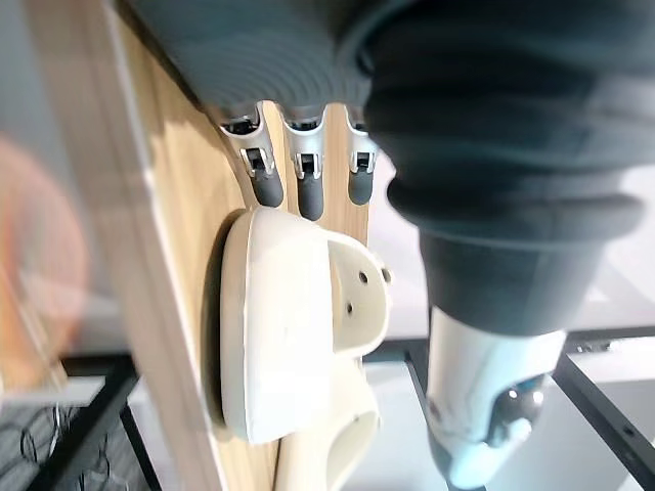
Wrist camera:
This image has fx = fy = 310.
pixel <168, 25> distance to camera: 6 cm
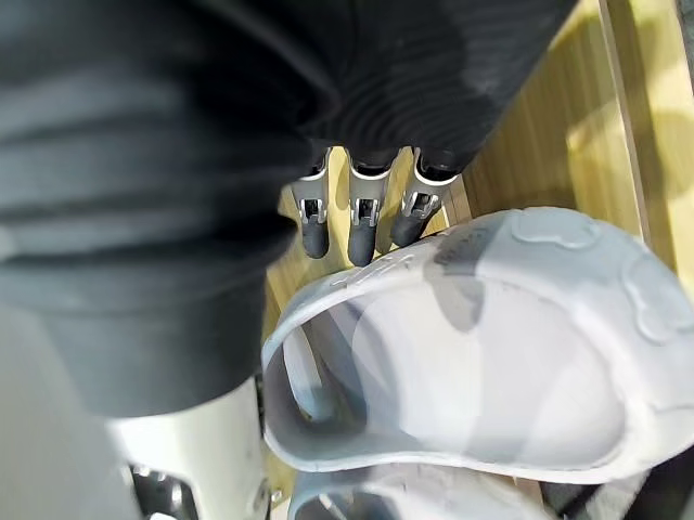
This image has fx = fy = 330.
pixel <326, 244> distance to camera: 15 cm
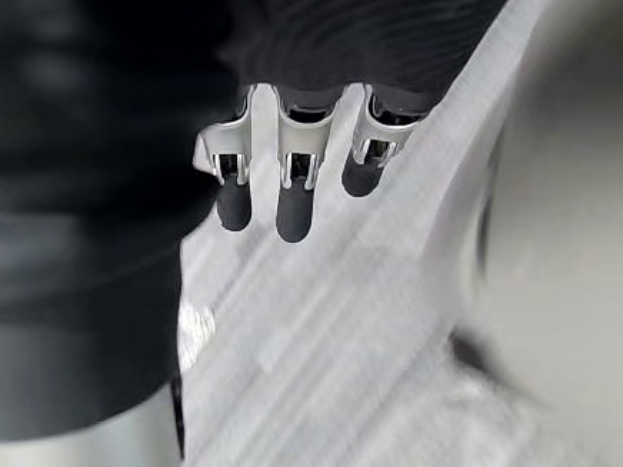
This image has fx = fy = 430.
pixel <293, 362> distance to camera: 61 cm
